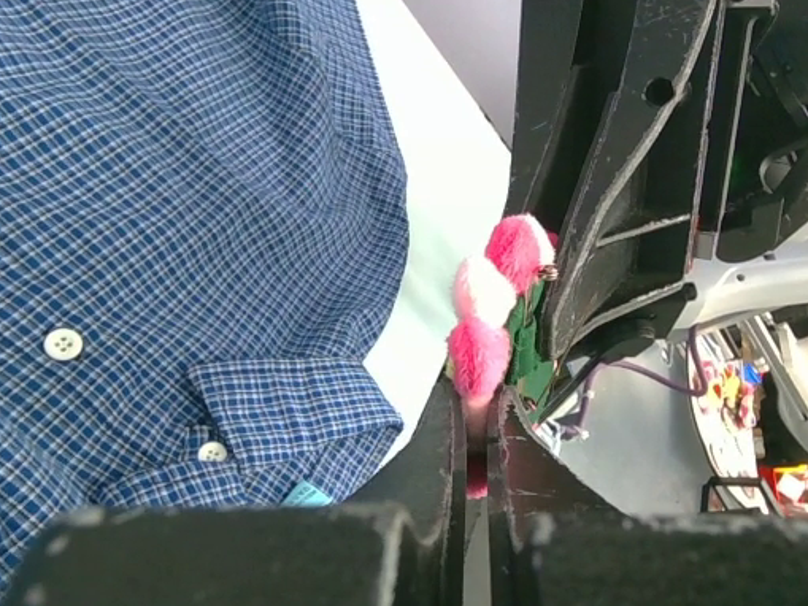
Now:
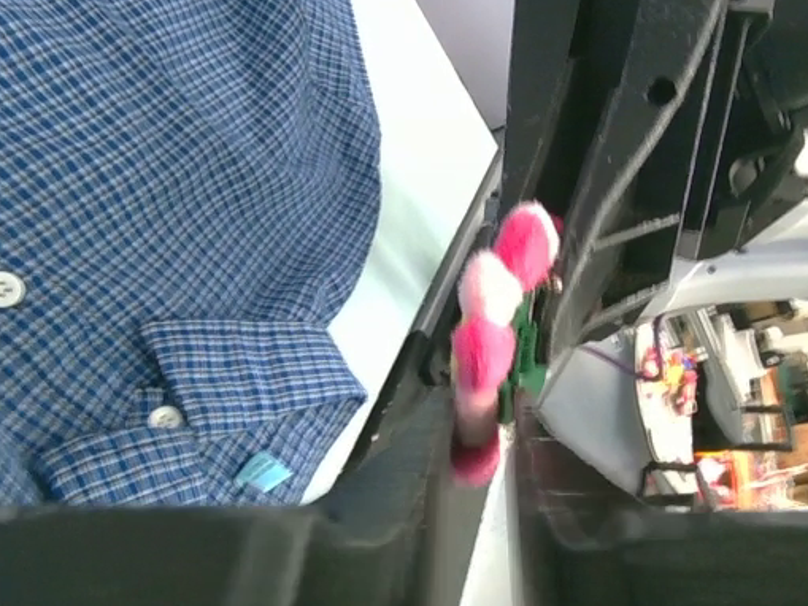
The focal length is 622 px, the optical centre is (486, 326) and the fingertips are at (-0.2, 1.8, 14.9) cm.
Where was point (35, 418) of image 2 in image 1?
[96, 457]
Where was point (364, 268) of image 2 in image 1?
[396, 303]
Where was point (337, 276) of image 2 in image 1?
[369, 312]
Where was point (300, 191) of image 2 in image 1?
[331, 235]
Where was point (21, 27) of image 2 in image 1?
[75, 116]
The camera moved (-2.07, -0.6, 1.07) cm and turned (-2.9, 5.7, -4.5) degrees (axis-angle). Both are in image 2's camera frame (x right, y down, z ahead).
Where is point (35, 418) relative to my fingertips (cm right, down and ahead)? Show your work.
In image 1: (96, 457)
Lens distortion: small
Corrected for the turn = (96, 457) rotated by (2.9, -5.7, 4.5) degrees = (-1, 397)
Shift in x = -1 - 35 = -36 px
Pixels from centre = -1 - 486 = -487 px
Depth = (focal length * move right - pixels from centre * move ahead) / shift = (622 * (-2.07) - (-487) * 1.07) / (-36) = (-1287.54 - (-521.09)) / (-36) = -766.45 / (-36) = 21.3 cm
Right of the camera: about -15.6 cm
Down from the camera: about 3.2 cm
From the fingertips = (right, down, depth) - fingertips = (-15.6, 3.2, 21.3) - (-0.2, 1.8, 14.9) = (-15.4, 1.4, 6.4) cm
If I closed now, would that point be between the fingertips? no
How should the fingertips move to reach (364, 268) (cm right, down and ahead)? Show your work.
In image 1: (396, 303)
Lens distortion: small
Corrected for the turn = (396, 303) rotated by (2.9, -5.7, 4.5) degrees = (335, 261)
Shift in x = 335 - 364 = -29 px
Pixels from centre = 335 - 486 = -151 px
Depth = (focal length * move right - pixels from centre * move ahead) / shift = (622 * (-2.07) - (-151) * 1.07) / (-29) = (-1287.54 - (-161.57)) / (-29) = -1125.97 / (-29) = 38.8 cm
Right of the camera = (x - centre x) * depth / focal length = (364 - 486) * 38.8 / 622 = -7.6 cm
Down from the camera = (y - centre y) * depth / focal length = (268 - 326) * 38.8 / 622 = -3.6 cm
From the fingertips = (right, down, depth) - fingertips = (-7.6, -3.6, 38.8) - (-0.2, 1.8, 14.9) = (-7.4, -5.4, 23.9) cm
If I closed now, would that point be between the fingertips? no
